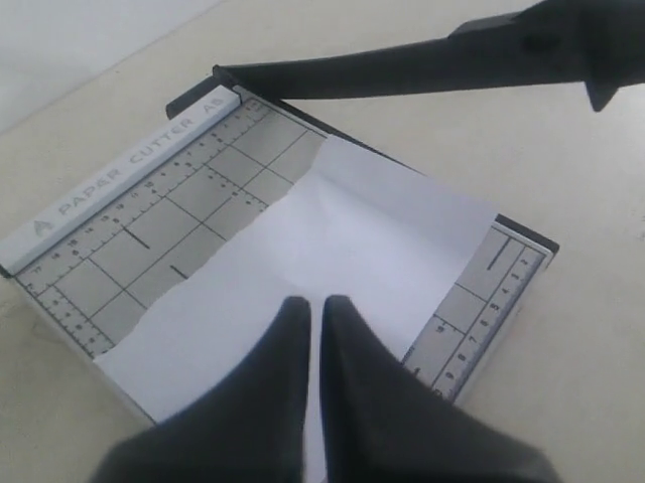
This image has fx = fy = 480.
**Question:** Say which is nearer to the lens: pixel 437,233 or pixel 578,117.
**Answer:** pixel 437,233

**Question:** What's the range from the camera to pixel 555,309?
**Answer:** 10.3 in

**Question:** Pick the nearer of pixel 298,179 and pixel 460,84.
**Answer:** pixel 460,84

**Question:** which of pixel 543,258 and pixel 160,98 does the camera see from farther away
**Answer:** pixel 160,98

